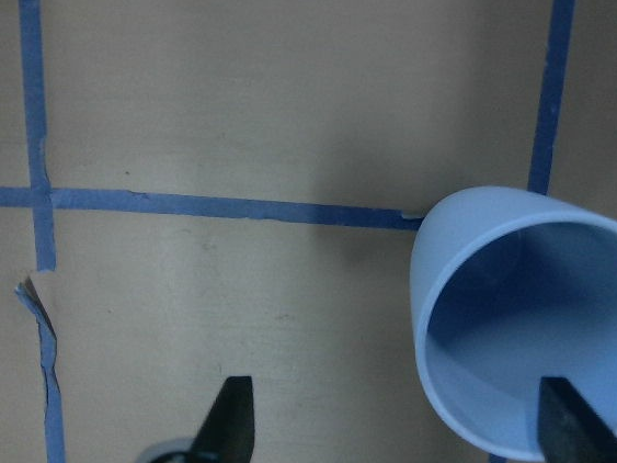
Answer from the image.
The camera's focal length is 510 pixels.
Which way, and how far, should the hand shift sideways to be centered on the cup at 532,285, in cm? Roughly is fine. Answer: 7 centimeters right or so.
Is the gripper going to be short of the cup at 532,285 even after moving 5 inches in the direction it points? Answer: No
